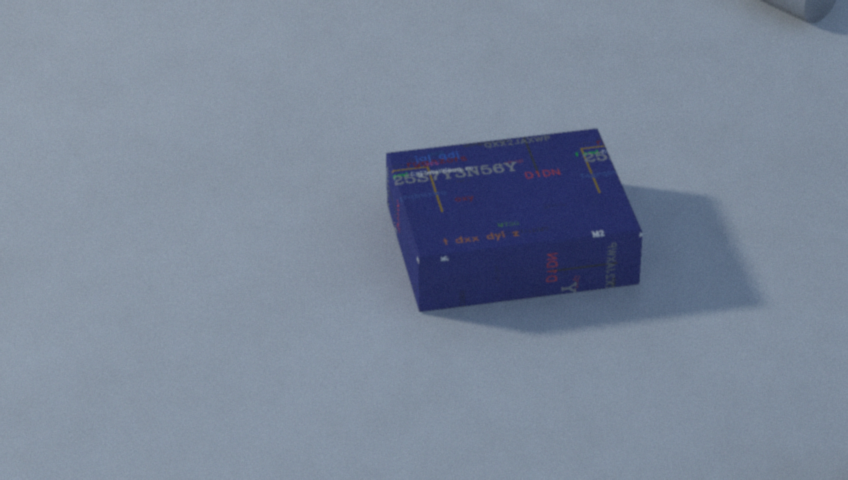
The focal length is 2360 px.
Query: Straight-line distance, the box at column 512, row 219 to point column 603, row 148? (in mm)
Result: 59 millimeters.
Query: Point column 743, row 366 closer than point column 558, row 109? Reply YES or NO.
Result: YES.
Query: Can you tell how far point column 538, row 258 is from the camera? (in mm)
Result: 891 millimeters.
